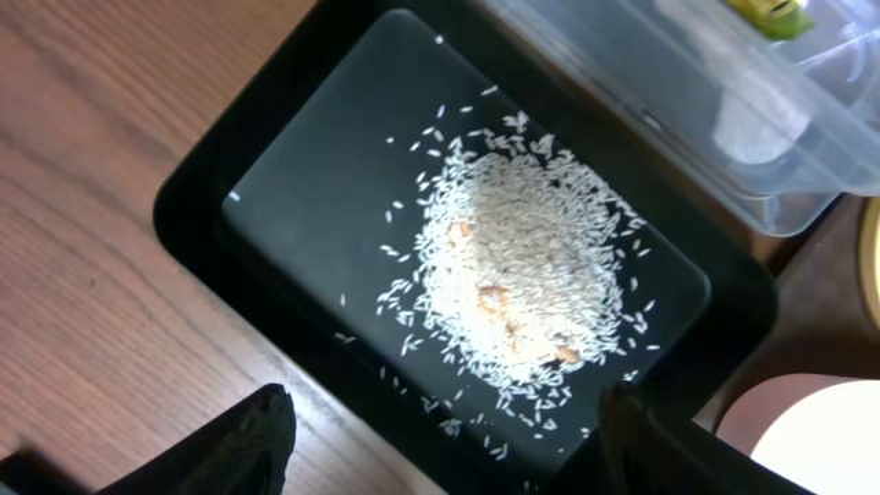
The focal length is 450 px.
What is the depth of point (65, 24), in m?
0.25
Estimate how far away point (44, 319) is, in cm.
25.8
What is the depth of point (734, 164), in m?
0.24
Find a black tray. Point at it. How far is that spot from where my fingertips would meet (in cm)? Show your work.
Where the fingertips would meet: pixel (438, 406), depth: about 9.5 cm
Black tray: pixel (224, 241), depth: about 25.3 cm
Forward = object depth - fingertip depth = 25.3 - 9.5 = 15.8 cm
Right of the fingertips: about -12.3 cm
Down from the fingertips: about -3.8 cm
Total distance = sqrt(forward^2 + right^2 + down^2) = sqrt(15.8^2 + (-12.3)^2 + (-3.8)^2) = 20.4 cm
